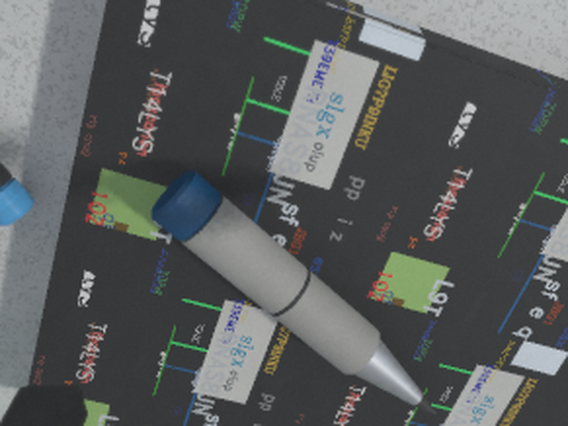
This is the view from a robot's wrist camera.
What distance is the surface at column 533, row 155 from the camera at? Its depth is about 15.2 centimeters.
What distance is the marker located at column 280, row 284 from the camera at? Its depth is about 15.8 centimeters.
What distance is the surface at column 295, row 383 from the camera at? Its depth is about 19.3 centimeters.
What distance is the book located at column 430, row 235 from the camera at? Its depth is about 16.5 centimeters.
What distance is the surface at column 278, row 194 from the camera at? Its depth is about 16.2 centimeters.
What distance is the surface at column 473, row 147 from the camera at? Its depth is about 15.2 centimeters.
